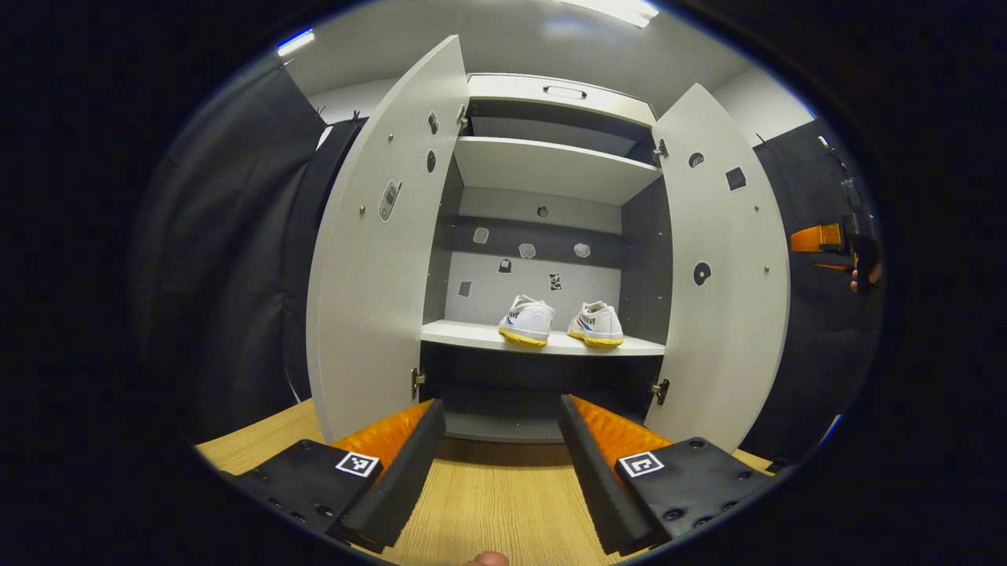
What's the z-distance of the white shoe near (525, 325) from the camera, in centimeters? ~37.8 cm.
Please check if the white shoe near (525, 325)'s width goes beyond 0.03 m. Yes.
